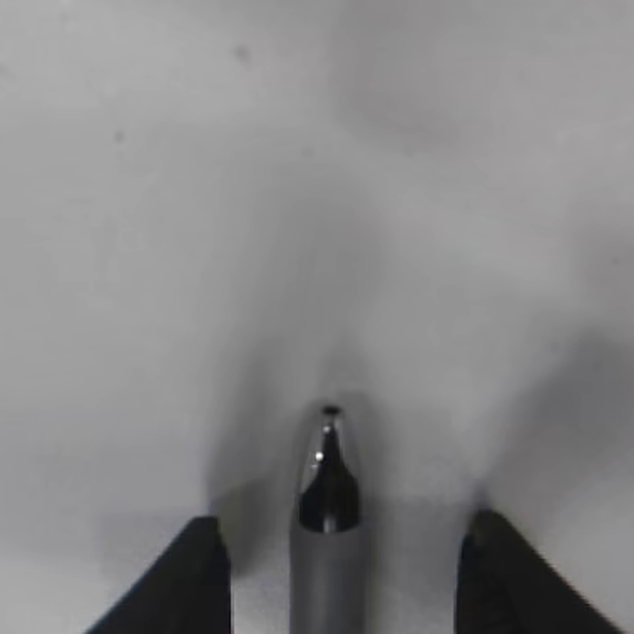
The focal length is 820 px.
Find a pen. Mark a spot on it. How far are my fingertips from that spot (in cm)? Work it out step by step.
Where the fingertips would meet: pixel (340, 539), depth ≈ 12.1 cm
Pen: pixel (328, 541), depth ≈ 11.2 cm
Ahead = object depth - fingertip depth = 11.2 - 12.1 = -0.9 cm
Right of the fingertips ≈ -0.1 cm
Down from the fingertips ≈ -0.2 cm
Distance = √(ahead² + right² + down²) = √((-0.9)² + (-0.1)² + (-0.2)²) = 0.9 cm
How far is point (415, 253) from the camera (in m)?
0.102
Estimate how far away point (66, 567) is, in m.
0.127
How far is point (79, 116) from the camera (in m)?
0.097
